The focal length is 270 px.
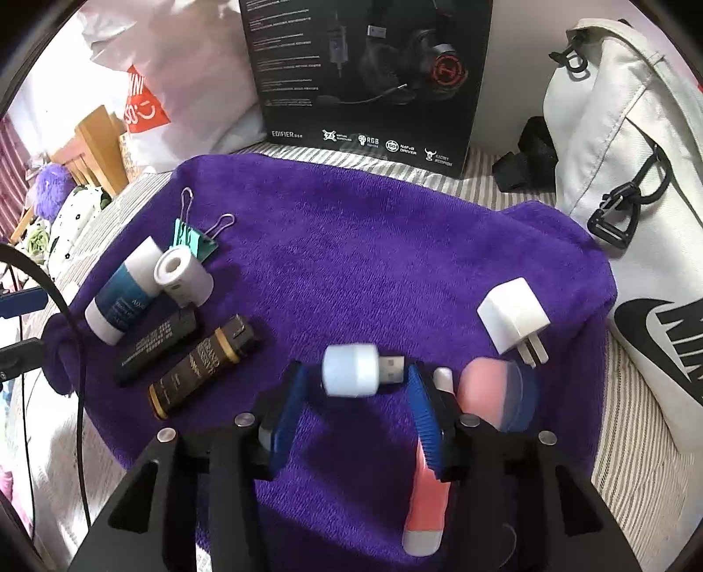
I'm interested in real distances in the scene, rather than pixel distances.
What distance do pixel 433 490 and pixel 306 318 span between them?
0.348 ft

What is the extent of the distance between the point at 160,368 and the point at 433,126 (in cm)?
26.0

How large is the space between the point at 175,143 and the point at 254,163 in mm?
137

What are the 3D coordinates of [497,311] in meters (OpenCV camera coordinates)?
(0.068, 0.006, 0.118)

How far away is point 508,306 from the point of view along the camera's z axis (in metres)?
0.114

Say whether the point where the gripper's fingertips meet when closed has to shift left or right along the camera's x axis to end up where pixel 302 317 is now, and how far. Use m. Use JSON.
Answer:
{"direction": "left", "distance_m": 0.031}

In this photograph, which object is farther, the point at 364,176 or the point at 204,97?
the point at 204,97

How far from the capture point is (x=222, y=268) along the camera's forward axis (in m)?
0.164

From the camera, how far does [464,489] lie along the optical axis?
0.050m

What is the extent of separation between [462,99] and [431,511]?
250mm

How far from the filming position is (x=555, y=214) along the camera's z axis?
12.9 cm

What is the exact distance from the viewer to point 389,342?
0.135 meters

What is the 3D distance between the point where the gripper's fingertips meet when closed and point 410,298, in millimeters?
50

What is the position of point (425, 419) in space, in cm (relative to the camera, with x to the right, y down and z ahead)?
(2.4, 4.1, 8.5)

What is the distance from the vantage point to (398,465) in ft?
0.341

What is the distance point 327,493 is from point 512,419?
88 millimetres

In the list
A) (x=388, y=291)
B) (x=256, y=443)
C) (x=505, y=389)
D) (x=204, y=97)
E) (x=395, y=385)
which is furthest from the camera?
(x=204, y=97)

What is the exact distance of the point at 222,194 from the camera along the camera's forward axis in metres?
0.192

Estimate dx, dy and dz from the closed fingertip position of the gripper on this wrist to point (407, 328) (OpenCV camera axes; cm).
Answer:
(2.5, -2.1, 0.9)

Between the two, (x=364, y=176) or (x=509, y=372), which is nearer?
(x=509, y=372)

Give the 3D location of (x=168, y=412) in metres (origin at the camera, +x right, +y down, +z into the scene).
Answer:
(-0.101, 0.060, 0.109)

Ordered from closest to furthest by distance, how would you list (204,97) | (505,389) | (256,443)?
(256,443) → (505,389) → (204,97)

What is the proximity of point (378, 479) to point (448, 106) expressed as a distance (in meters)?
0.242

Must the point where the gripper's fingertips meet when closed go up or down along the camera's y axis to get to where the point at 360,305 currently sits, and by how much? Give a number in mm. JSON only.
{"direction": "up", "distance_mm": 33}

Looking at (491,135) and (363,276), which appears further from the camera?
(491,135)

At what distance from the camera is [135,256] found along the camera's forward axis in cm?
13.1

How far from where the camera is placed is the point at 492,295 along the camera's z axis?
12.0cm
